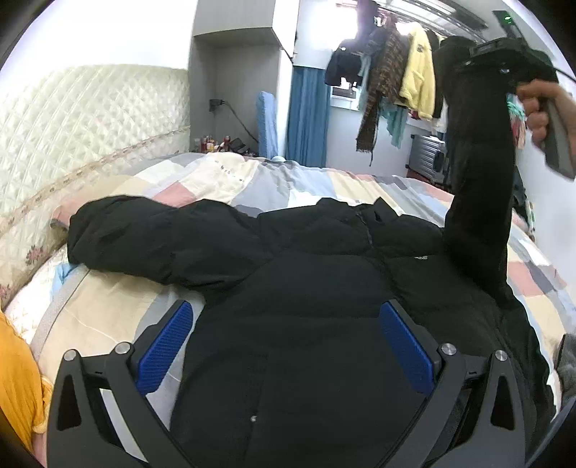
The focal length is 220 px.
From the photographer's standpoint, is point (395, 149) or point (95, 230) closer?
point (95, 230)

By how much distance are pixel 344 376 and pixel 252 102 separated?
149.1cm

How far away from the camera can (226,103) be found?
1259 millimetres

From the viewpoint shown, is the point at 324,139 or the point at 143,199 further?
the point at 324,139

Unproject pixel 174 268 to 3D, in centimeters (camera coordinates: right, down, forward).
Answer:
(-15.1, 4.1, 27.4)

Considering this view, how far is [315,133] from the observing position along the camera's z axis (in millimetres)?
1996

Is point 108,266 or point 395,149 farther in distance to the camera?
point 395,149

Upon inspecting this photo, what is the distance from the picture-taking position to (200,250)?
298mm

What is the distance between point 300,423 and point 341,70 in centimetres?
199.2

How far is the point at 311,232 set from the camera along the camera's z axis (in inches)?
16.75

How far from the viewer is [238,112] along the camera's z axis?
4.205 feet

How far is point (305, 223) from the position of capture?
0.445 metres

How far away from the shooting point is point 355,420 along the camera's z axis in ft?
0.452

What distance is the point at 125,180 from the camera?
0.485 meters

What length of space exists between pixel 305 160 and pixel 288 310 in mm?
2066

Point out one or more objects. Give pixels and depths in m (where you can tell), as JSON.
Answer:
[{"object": "yellow cushion", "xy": [18, 381]}, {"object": "patchwork bed", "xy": [107, 306], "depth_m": 0.248}, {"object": "sleeve", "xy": [478, 180]}, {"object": "quilted headboard", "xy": [90, 122]}, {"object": "black puffer jacket", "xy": [305, 306], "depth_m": 0.266}]

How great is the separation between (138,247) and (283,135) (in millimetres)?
1711

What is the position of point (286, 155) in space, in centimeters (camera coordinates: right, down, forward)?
(1.2, -81.0, 209.4)
